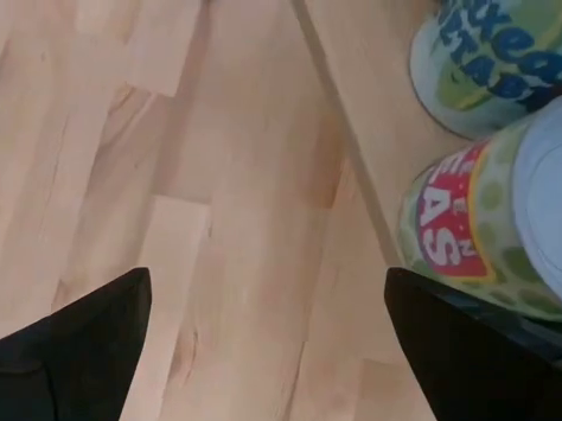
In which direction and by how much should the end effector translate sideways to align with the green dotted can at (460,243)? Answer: 6 centimetres to the right
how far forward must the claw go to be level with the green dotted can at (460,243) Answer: ~1 centimetre
